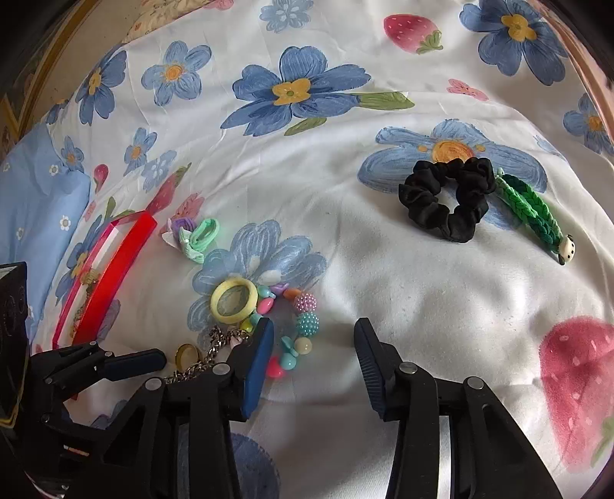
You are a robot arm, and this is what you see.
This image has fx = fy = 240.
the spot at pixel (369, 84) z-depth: 11.3 inches
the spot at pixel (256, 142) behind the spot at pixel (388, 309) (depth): 6.3 inches
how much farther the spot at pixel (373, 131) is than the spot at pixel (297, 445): 5.3 inches
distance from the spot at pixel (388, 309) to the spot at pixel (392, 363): 1.6 inches
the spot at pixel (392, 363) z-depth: 3.1 inches
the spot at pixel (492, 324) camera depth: 3.6 inches
